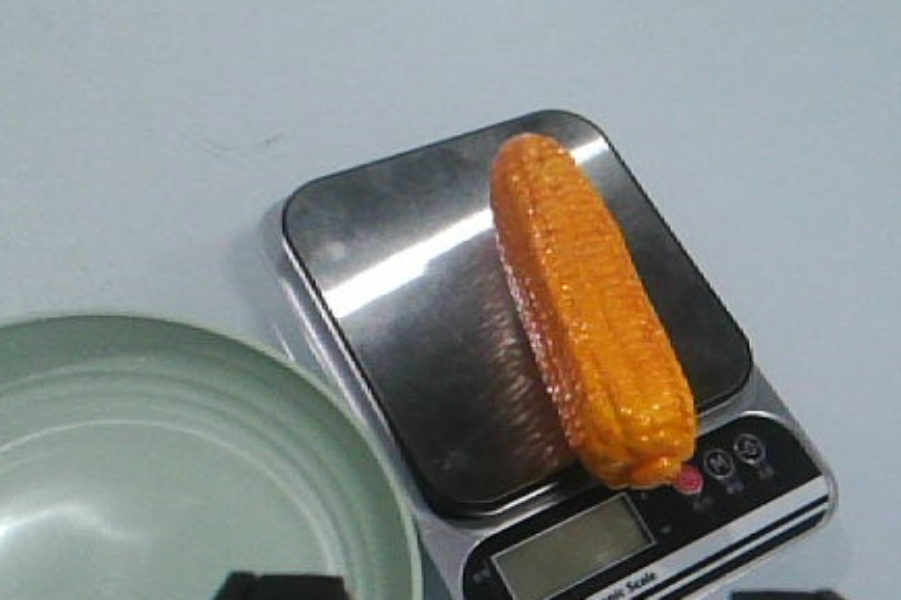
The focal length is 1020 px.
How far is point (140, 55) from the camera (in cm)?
43.3
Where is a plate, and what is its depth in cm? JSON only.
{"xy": [82, 470], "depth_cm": 33.6}
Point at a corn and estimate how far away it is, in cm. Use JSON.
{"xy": [605, 351], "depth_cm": 31.2}
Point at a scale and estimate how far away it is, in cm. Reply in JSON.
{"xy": [557, 565], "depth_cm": 33.4}
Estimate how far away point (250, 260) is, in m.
0.40
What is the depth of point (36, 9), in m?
0.43
